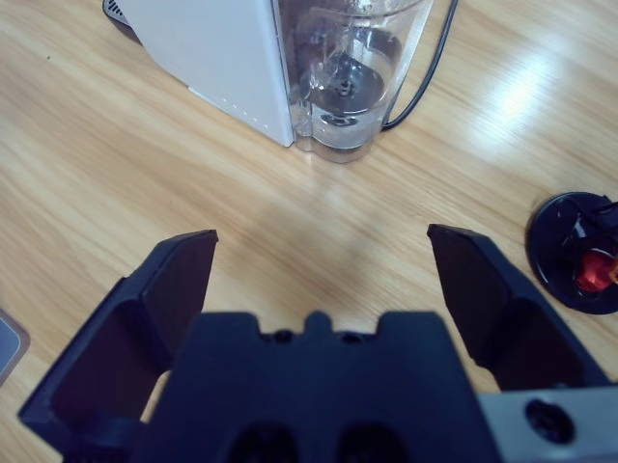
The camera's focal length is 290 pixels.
The spot at pixel 38,284: more than 50 cm from the lens or not? True or false? false
What's the range from the camera to the spot at pixel 59,23 in centimetres? 32.0 cm
How far does the spot at pixel 208,175 lie from the point of view of this shot in centimetres? 27.6 cm
How much depth separates the spot at pixel 50,304 from the spot at pixel 113,23 in centimetres? 5.6 cm
How far apart, point to point, are the spot at pixel 437,83 and the spot at pixel 208,175 in centimetres? 25.3 cm
From where this photo was taken, how far away is the spot at pixel 437,83 in centimetres? 29.7 cm
